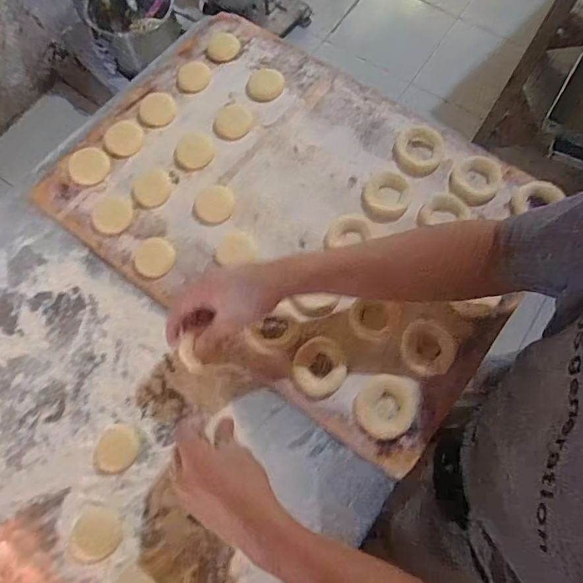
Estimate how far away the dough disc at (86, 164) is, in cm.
64.4
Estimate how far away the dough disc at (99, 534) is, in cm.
50.0
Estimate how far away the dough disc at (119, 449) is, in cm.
53.4
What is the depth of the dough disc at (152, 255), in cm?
60.3
